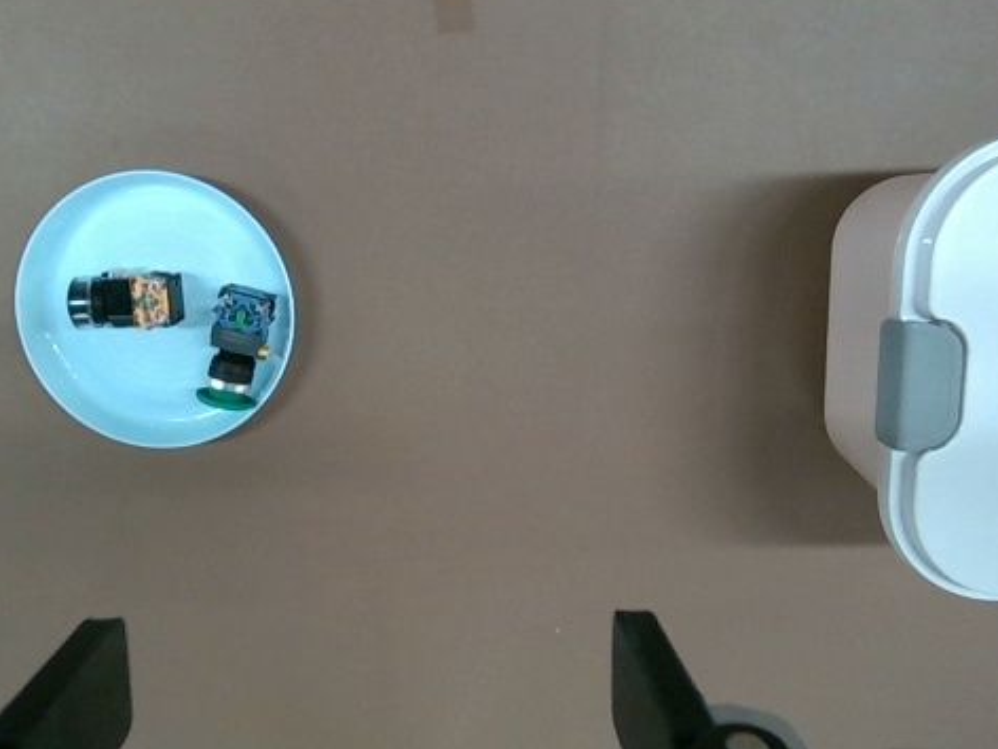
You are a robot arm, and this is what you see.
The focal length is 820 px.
Depth reading at the light blue plate @ <127, 384>? Answer: approx. 55.9cm
What is the lateral distance, with direction, from the gripper tips to the light blue plate @ <127, 384>? Answer: 19.5cm left
